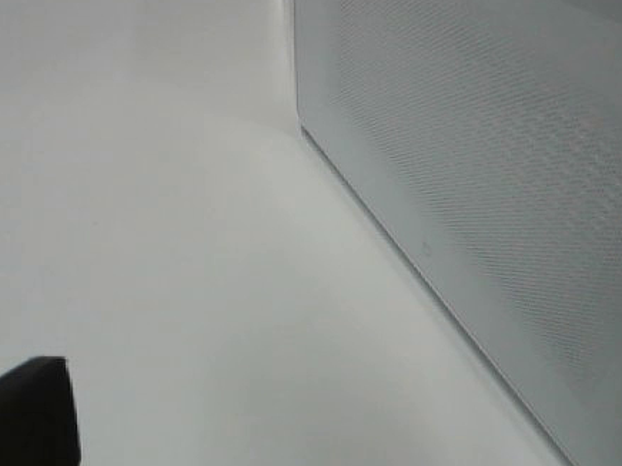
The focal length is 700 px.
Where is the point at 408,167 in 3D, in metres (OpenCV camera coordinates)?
(0.057, -0.038, 0.408)

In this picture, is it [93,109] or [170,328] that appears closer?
[170,328]

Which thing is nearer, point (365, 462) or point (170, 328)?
point (365, 462)

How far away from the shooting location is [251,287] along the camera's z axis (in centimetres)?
45.0

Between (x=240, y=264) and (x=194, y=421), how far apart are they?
11.0 centimetres

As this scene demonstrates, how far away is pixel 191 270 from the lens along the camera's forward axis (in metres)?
0.459

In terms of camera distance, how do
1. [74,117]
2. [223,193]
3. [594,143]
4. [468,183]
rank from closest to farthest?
1. [594,143]
2. [468,183]
3. [223,193]
4. [74,117]

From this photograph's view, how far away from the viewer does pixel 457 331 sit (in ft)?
1.387

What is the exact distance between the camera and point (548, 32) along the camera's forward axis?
0.267 metres

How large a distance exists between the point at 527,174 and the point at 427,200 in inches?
3.86

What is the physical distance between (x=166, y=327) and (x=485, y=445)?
7.76 inches

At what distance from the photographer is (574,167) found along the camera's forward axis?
281 mm

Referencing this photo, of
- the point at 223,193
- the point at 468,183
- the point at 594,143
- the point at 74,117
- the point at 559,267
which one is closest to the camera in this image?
the point at 594,143

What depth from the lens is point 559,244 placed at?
30.7 centimetres

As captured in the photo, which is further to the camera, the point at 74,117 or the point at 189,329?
the point at 74,117

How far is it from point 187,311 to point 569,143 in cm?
25.5

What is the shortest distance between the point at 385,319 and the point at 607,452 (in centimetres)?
14.5

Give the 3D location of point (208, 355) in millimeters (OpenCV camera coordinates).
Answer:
(-59, 71, 417)

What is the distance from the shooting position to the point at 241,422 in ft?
1.274

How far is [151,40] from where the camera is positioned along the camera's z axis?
630mm

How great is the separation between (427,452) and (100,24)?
1.572ft

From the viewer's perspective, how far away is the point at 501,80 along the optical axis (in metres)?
0.303

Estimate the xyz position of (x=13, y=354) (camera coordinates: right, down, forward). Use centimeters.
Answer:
(-17.0, 6.9, 42.2)
